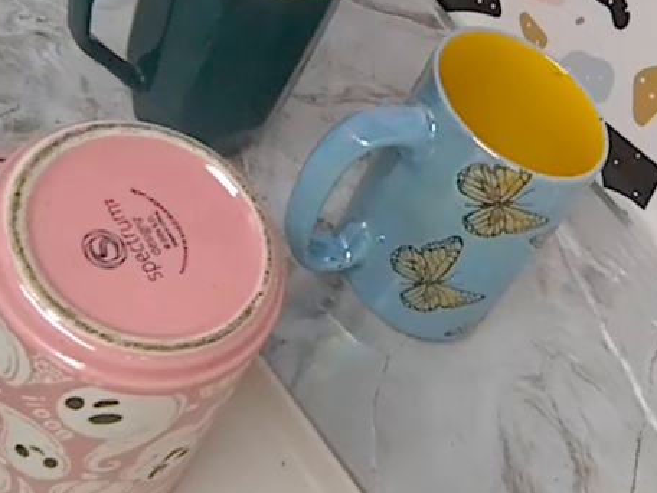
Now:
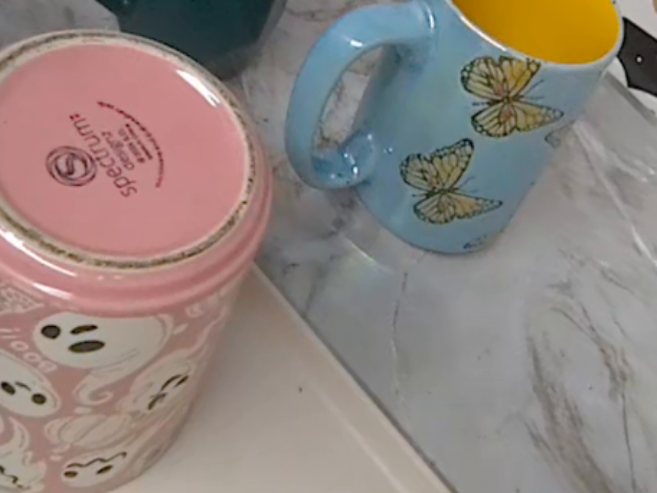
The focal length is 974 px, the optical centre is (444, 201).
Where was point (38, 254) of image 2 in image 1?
[71, 331]
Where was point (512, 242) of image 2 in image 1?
[489, 333]
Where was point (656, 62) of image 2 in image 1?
[632, 166]
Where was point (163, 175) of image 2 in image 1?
[187, 262]
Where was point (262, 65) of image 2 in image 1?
[264, 144]
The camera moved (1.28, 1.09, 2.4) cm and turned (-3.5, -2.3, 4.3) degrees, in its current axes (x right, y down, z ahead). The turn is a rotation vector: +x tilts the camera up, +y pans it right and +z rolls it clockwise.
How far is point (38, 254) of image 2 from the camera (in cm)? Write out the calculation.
Match in image 1: (71, 331)
Lens distortion: small, but non-square pixels can throw off triangulation
Estimated depth ~ 23.1 cm
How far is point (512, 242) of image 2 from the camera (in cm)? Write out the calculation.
Match in image 1: (489, 333)
Lens distortion: small, but non-square pixels can throw off triangulation
Estimated depth ~ 46.0 cm
